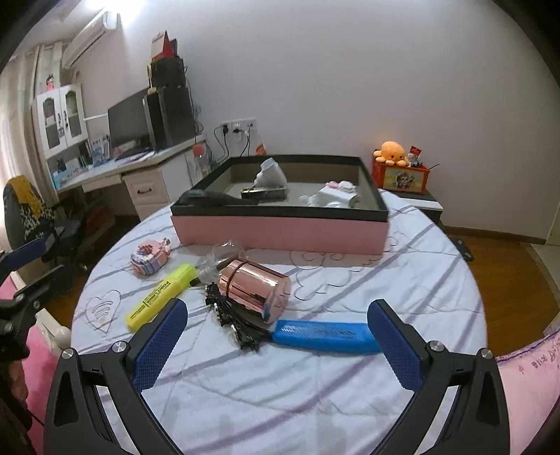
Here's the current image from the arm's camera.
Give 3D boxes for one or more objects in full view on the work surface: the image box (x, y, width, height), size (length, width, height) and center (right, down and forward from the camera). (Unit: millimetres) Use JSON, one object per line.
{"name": "rose gold cylinder", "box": [218, 259, 73, 64], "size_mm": [54, 36, 37], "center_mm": [-22, 58, 181]}

